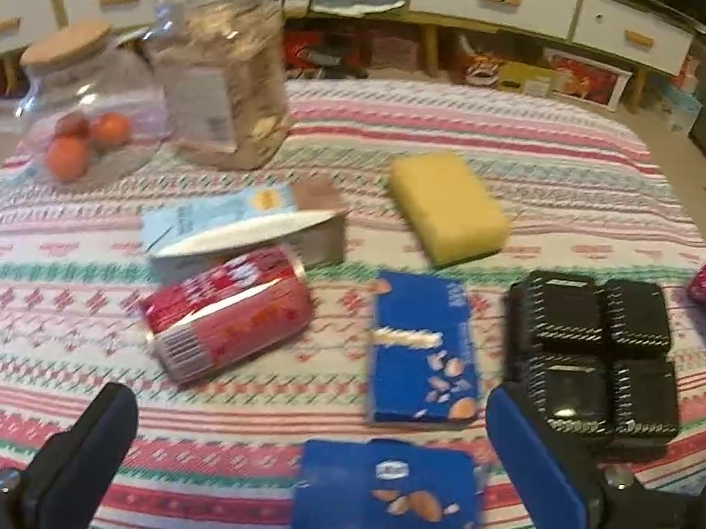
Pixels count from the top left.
The length of the red can near 207,322 is what (mm)? Leave out the unit. Answer: 83
Tell me if the red can near 207,322 would slide into a 20 millimeters opening without touching the sides. (Y/N) Answer: N
Not the pixel distance, the real one: how far is the blue carton near 420,360 from the red can near 207,322 (mm)? Leave out the unit. Answer: 109
Please compare the red can near 207,322 and the yellow sponge near 459,221 and say which is nearer to the camera. Answer: red can
What's the range from the camera to the blue carton near 420,360 (mm)? Leave out the unit. Answer: 214
